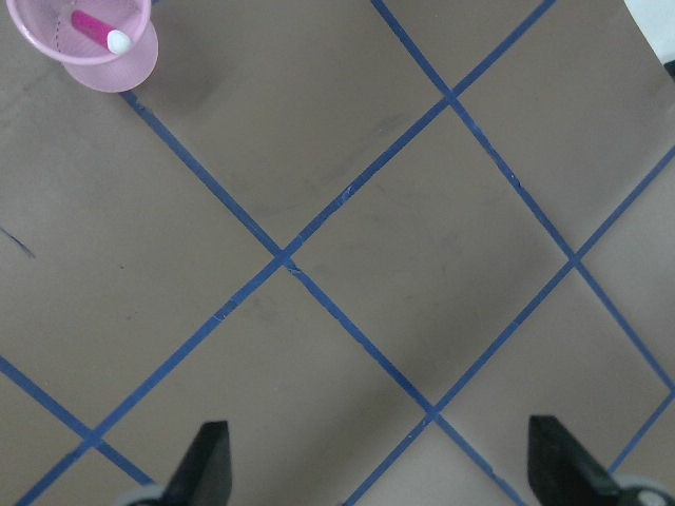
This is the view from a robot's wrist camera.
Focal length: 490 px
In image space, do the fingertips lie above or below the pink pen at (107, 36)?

Below.

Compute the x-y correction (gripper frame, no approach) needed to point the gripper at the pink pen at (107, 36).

6.6 in left, then 7.2 in up.

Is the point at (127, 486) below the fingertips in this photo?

Yes.

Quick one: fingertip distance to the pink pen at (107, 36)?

12.2 in.

